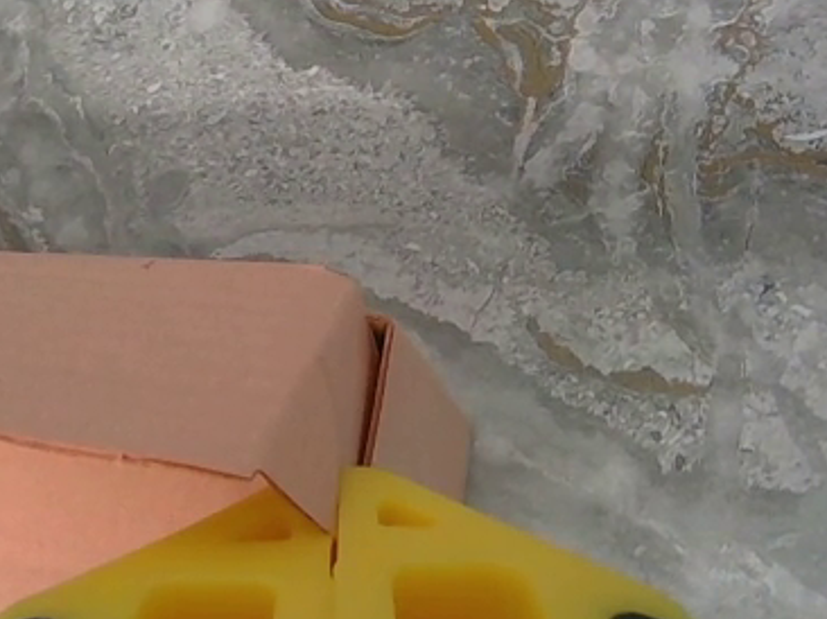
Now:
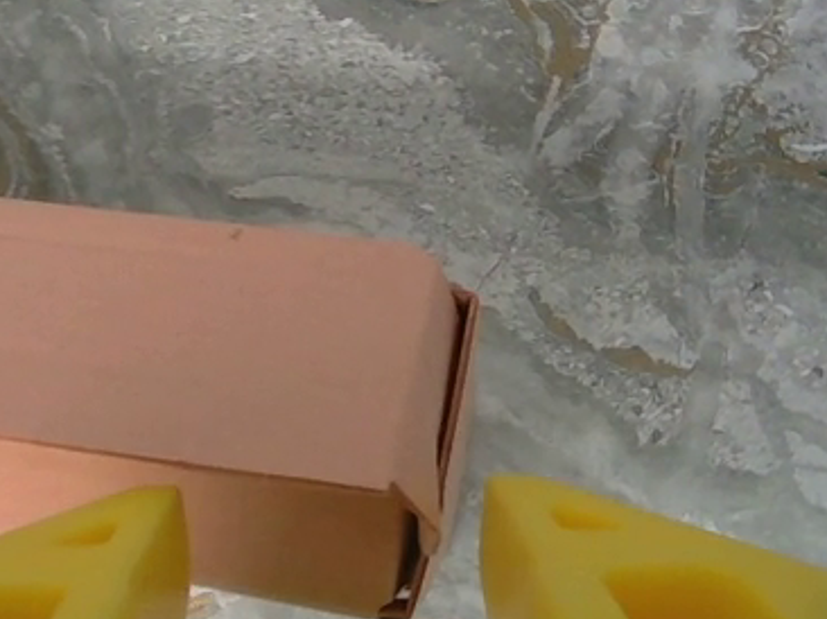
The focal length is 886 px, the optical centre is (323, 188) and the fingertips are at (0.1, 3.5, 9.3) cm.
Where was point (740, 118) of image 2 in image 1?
[726, 115]
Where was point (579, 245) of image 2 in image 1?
[573, 267]
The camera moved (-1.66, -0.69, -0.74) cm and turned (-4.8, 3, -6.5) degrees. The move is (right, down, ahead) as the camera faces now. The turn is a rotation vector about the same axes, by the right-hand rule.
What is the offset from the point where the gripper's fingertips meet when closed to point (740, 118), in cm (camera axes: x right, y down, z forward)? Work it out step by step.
In image 1: (726, 115)
Lens distortion: small
Without the rotation = (726, 115) rotated by (4.8, -3, 6.5) degrees = (684, 85)
Shift in x = 684 - 740 = -56 px
Pixels from centre = 684 - 323 = 361 px
Depth = (focal length × move right - pixels from centre × move ahead) / shift = (886 × (-1.66) - 361 × (-0.74)) / (-56) = (-1470.76 - (-267.14)) / (-56) = -1203.62 / (-56) = 21.5 cm
Right of the camera = (x - centre x) × depth / focal length = (740 - 323) × 21.5 / 886 = 10.1 cm
Down from the camera = (y - centre y) × depth / focal length = (118 - 188) × 21.5 / 886 = -1.7 cm
From the fingertips = (right, down, depth) - fingertips = (10.1, -1.7, 21.5) - (0.1, 3.5, 9.3) = (10.0, -5.2, 12.2) cm
Is that point where the fingertips would close? no
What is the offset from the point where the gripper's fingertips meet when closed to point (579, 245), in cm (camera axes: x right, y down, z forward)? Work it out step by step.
In image 1: (573, 267)
Lens distortion: small
Without the rotation = (573, 267) rotated by (4.8, -3, 6.5) degrees = (516, 217)
Shift in x = 516 - 579 = -63 px
Pixels from centre = 516 - 323 = 193 px
Depth = (focal length × move right - pixels from centre × move ahead) / shift = (886 × (-1.66) - 193 × (-0.74)) / (-63) = (-1470.76 - (-142.82)) / (-63) = -1327.94 / (-63) = 21.1 cm
Right of the camera = (x - centre x) × depth / focal length = (579 - 323) × 21.1 / 886 = 6.1 cm
Down from the camera = (y - centre y) × depth / focal length = (245 - 188) × 21.1 / 886 = 1.4 cm
From the fingertips = (right, down, depth) - fingertips = (6.1, 1.4, 21.1) - (0.1, 3.5, 9.3) = (6.0, -2.1, 11.8) cm
Is that point where the fingertips would close? no
